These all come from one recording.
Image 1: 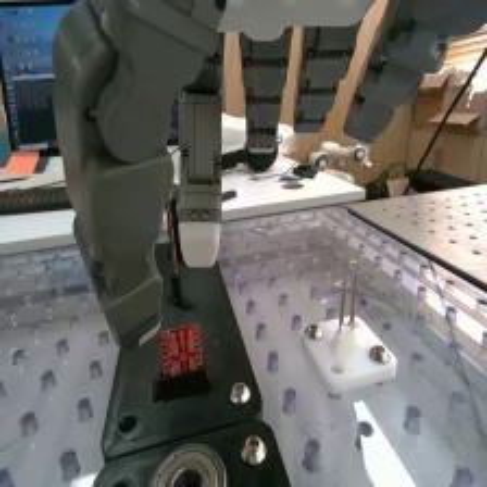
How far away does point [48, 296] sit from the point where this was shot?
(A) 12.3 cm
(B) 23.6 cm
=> B
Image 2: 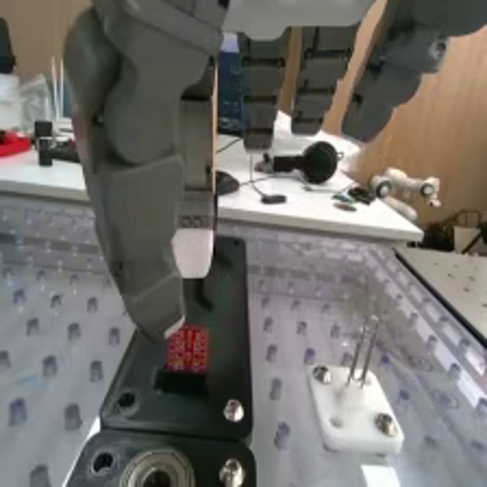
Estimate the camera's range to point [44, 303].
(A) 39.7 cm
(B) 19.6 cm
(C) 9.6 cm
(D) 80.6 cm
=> B
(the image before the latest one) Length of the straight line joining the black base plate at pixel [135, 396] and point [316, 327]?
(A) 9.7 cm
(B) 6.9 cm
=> A
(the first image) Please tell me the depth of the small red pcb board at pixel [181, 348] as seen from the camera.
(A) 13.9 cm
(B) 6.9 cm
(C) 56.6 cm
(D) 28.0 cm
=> A
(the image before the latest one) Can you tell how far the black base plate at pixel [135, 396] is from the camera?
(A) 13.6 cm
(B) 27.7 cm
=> A
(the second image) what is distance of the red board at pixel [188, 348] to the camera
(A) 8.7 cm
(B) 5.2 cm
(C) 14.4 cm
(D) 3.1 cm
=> C
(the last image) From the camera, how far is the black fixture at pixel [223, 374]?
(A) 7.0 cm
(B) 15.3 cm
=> B
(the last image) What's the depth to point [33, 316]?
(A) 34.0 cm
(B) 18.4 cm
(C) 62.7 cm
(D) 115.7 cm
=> B
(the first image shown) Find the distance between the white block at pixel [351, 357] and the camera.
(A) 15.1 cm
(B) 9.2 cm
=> A
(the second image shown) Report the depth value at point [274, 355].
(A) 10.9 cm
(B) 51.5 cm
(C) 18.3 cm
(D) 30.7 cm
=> C
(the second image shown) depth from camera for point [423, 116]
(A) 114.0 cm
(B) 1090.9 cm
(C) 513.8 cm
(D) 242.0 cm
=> D
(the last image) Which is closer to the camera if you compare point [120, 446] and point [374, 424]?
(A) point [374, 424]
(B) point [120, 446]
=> B
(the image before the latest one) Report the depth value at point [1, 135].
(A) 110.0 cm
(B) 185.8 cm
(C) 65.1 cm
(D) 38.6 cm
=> B
